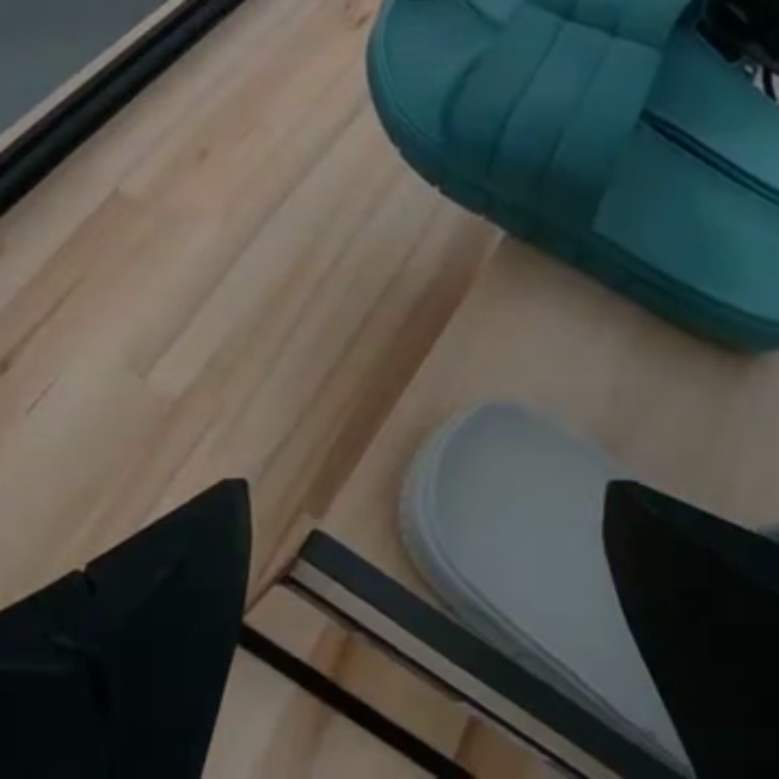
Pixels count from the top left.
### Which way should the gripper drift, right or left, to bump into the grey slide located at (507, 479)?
right

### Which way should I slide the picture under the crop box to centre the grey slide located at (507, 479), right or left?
left

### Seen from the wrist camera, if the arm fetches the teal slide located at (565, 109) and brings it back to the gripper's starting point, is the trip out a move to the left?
no

